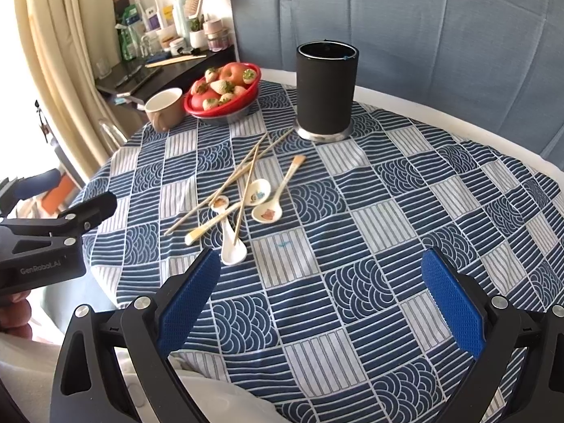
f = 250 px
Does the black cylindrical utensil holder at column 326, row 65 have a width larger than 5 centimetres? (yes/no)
yes
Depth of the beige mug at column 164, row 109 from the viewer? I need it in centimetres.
About 44.5 centimetres from the camera.
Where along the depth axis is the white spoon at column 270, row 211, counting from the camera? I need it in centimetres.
Estimated at 35.6 centimetres.
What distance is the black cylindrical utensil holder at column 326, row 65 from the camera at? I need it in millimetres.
Close to 353 millimetres.
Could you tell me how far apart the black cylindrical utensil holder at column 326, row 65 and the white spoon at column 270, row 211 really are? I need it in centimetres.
Looks like 23.6 centimetres.
